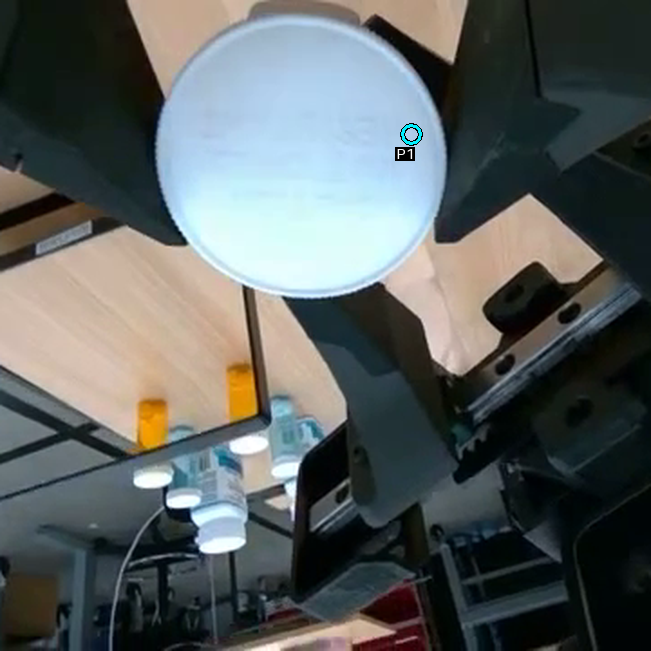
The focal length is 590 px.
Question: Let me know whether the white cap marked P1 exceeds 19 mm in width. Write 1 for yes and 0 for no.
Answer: 1

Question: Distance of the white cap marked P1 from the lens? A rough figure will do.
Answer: 89 mm.

